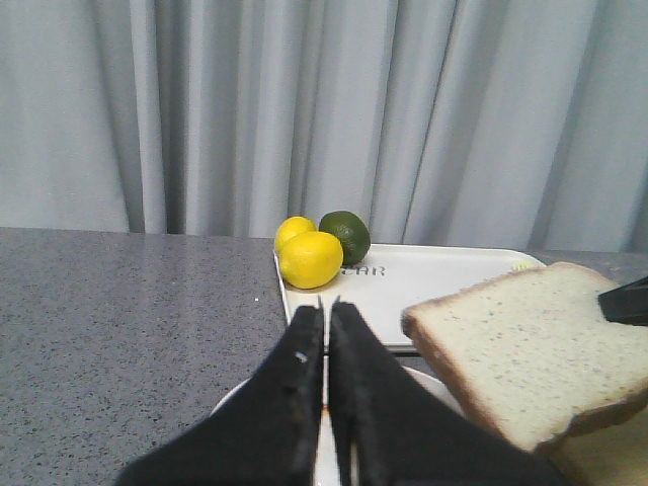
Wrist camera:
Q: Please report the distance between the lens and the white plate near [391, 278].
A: 62.9 centimeters
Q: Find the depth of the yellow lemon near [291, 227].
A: 62.5 centimeters
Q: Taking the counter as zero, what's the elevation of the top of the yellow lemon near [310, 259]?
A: 5.9 centimeters
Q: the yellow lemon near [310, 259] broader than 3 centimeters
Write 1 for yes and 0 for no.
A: 1
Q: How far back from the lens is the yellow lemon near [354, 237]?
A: 62.9 centimeters
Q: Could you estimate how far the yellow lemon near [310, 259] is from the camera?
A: 54.8 centimeters
